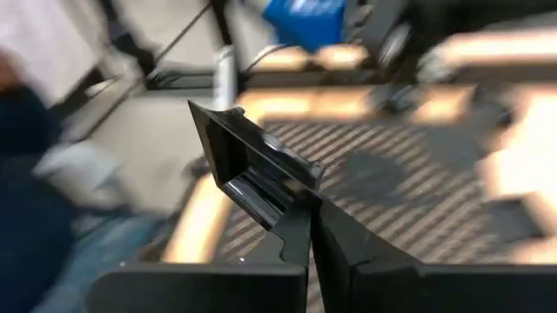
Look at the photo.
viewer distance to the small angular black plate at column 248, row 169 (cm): 13.3
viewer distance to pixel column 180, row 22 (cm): 311.0
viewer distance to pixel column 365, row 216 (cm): 39.6
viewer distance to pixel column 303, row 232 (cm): 7.3
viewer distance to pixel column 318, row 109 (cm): 56.5
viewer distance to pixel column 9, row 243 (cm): 52.9
